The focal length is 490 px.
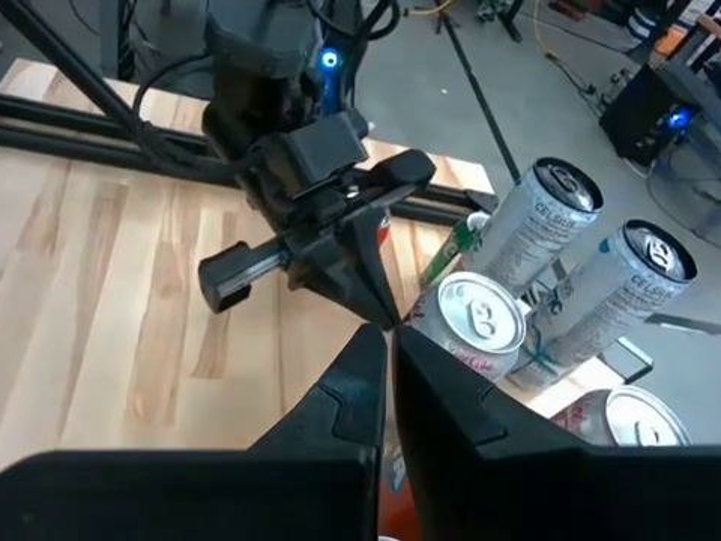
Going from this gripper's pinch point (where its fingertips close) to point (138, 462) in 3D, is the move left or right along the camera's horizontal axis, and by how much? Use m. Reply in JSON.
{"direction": "left", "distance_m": 0.025}

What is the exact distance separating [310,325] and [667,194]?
3.186 meters

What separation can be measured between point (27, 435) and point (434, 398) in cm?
43.7

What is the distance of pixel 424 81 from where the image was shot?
287.3 centimetres

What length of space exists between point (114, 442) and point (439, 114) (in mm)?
2562

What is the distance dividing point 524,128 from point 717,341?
4.972 feet

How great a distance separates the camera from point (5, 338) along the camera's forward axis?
42.7cm

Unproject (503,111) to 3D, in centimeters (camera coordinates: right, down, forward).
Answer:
(87.5, -96.9, 297.9)

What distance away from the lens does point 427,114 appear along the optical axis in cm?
263.1

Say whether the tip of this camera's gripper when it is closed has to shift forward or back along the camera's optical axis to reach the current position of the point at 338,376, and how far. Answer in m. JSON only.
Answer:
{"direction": "back", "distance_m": 0.031}

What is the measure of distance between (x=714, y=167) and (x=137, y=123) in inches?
139.42

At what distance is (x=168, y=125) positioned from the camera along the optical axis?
68.3 centimetres

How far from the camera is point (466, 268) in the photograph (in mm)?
382

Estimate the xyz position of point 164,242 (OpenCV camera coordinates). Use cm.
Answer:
(-22.5, -3.2, 55.4)

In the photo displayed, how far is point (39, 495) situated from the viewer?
36mm

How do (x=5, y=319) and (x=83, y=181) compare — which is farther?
(x=83, y=181)

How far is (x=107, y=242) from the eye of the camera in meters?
0.527

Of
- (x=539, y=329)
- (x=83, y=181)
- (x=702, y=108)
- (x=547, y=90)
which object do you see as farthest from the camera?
(x=547, y=90)

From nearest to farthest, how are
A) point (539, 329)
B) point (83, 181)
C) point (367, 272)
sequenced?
point (367, 272) → point (539, 329) → point (83, 181)

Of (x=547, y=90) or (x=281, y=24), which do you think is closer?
(x=281, y=24)

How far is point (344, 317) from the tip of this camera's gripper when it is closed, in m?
0.467

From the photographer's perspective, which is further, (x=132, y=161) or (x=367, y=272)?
(x=132, y=161)

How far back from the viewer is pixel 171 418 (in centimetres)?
43.5

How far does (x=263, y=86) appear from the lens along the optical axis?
0.302 m

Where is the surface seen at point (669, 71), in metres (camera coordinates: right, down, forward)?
(1.924, -1.241, 3.034)

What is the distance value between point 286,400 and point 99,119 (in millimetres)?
436

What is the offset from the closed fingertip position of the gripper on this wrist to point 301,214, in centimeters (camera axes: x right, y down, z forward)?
(-4.7, -5.4, 20.8)
